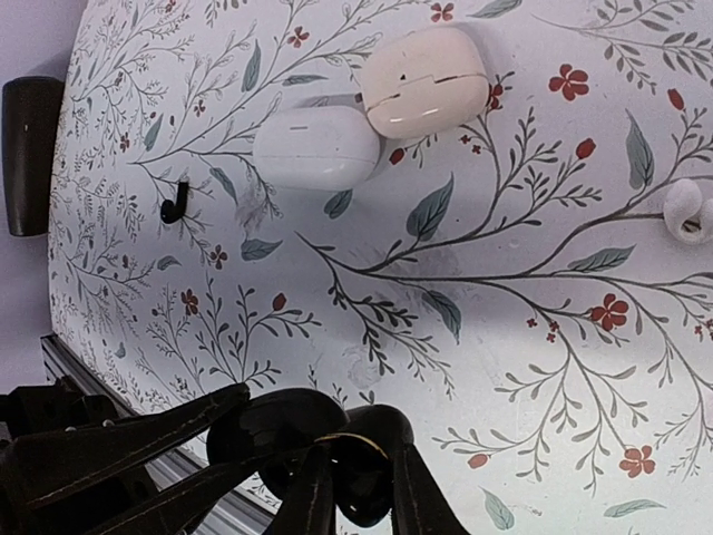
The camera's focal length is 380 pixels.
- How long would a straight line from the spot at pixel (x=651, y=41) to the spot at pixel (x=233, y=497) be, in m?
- 0.382 metres
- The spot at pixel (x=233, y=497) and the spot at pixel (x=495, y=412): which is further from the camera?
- The spot at pixel (x=233, y=497)
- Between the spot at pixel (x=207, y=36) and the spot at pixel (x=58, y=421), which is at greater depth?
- The spot at pixel (x=207, y=36)
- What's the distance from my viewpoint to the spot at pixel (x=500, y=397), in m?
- 0.153 metres
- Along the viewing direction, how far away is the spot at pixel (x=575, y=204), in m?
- 0.133 metres
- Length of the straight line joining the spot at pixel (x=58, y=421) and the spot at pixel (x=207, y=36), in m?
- 0.253 metres
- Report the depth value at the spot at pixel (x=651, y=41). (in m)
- 0.107 metres
